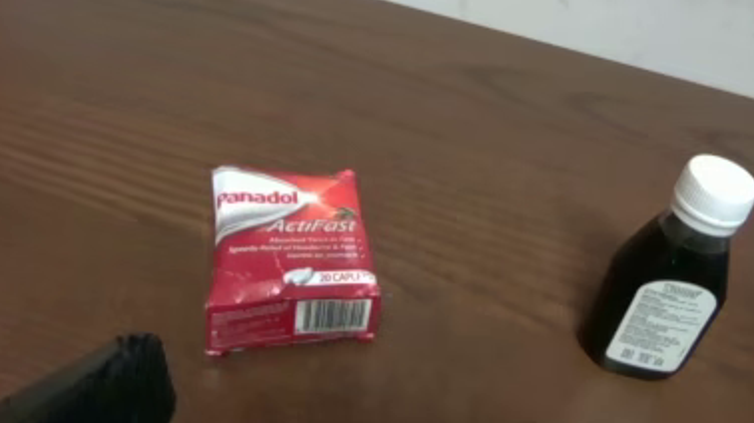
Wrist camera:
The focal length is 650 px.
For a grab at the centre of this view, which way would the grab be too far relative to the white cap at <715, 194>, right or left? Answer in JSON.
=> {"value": "left"}
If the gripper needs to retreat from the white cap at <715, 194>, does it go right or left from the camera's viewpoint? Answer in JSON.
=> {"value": "left"}
